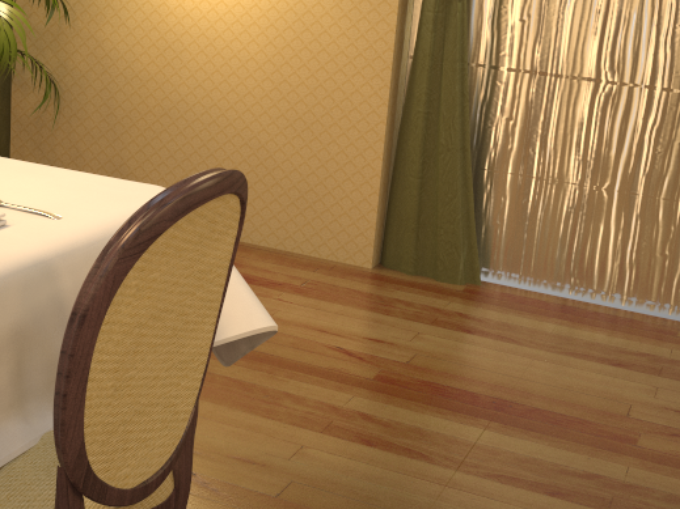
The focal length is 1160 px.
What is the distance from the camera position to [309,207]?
172 inches

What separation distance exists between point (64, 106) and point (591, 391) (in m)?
2.44

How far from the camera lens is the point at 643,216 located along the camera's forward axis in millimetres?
4101

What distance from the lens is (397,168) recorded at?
4.26 meters

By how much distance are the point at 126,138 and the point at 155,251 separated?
3.26 meters

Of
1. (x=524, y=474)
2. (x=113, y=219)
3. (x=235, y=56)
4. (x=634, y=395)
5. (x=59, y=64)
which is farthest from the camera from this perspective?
(x=59, y=64)

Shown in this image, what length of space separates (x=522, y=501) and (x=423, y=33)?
1.89 m

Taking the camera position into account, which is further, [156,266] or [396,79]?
[396,79]

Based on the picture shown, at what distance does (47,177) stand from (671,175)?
2.50 m

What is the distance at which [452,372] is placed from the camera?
11.3 ft

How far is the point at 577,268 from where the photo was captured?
423 centimetres

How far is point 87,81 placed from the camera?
460cm

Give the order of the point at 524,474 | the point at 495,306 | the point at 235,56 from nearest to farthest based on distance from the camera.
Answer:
1. the point at 524,474
2. the point at 495,306
3. the point at 235,56

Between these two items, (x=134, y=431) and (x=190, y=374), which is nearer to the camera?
(x=134, y=431)

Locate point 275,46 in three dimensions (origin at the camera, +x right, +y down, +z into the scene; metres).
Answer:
(-0.24, -0.77, 4.26)

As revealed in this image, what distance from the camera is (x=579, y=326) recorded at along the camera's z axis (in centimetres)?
395

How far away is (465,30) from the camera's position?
406 cm

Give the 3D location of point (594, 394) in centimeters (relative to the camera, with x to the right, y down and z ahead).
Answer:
(72, 40, 340)

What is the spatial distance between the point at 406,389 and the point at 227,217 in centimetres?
177

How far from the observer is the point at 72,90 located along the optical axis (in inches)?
182

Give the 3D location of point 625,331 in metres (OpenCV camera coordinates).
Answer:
(0.94, 0.25, 3.94)

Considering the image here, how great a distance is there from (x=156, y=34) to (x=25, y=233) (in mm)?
2736

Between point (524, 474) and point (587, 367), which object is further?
point (587, 367)
